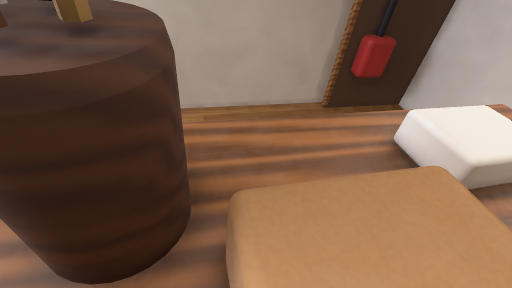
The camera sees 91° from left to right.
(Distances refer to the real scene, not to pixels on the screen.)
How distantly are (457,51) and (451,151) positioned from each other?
212.4 centimetres

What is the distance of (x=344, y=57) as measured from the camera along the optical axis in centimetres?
203.2

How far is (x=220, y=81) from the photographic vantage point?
2026 mm

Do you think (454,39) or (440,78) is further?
(440,78)

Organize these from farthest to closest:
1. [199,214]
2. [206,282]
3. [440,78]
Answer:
[440,78] > [199,214] > [206,282]

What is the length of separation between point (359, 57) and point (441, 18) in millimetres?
728

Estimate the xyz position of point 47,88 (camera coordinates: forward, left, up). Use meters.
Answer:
(0.135, 0.112, 0.030)

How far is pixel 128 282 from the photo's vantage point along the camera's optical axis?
0.276m

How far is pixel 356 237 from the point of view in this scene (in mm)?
200

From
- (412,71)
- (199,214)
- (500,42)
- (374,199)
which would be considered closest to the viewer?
(374,199)

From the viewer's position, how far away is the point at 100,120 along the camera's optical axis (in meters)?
0.159

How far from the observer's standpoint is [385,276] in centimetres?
17.9

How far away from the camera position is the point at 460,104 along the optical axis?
6.440ft

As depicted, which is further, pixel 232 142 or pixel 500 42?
pixel 500 42

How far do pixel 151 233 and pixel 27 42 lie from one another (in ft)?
0.622

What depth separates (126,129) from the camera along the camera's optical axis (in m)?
0.175

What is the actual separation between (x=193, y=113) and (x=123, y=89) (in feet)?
6.458

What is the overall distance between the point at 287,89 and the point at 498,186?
1.871m

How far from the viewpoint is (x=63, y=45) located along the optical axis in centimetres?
15.8

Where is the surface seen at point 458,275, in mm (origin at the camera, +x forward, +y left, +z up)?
(185, -149, -97)

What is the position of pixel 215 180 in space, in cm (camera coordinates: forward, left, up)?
(39.7, 6.4, -5.8)

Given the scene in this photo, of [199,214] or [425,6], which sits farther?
[425,6]

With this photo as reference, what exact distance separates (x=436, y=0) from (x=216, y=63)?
1.732 meters
